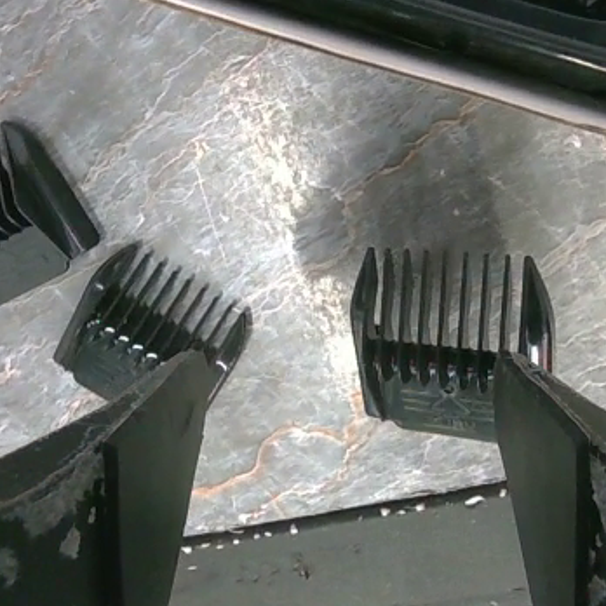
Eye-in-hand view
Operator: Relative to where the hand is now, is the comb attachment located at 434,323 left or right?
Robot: Right.
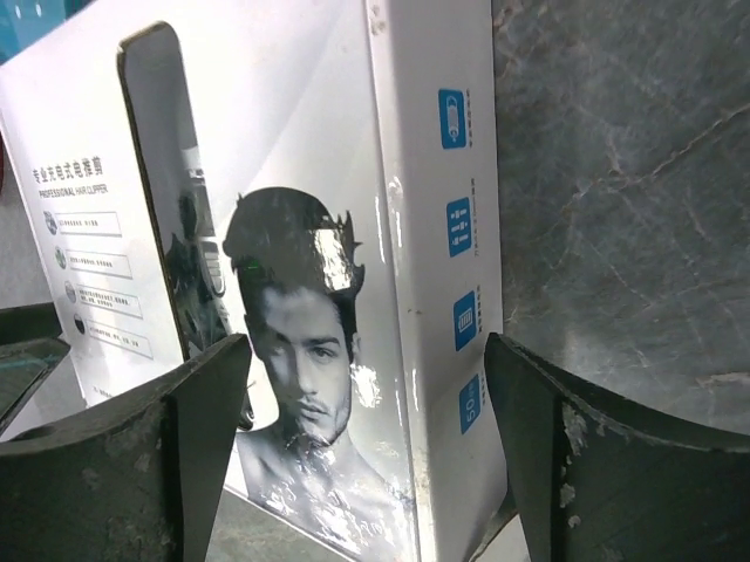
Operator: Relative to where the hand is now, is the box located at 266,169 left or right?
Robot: Left.
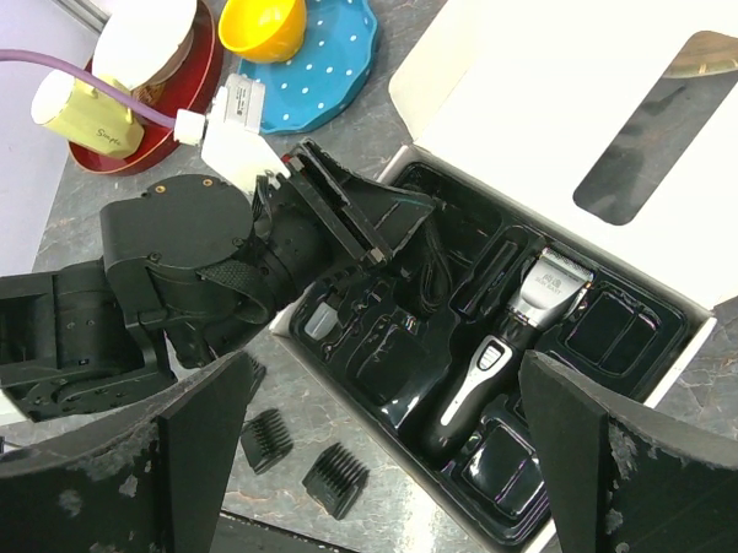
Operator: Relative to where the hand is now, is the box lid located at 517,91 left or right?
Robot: Right.
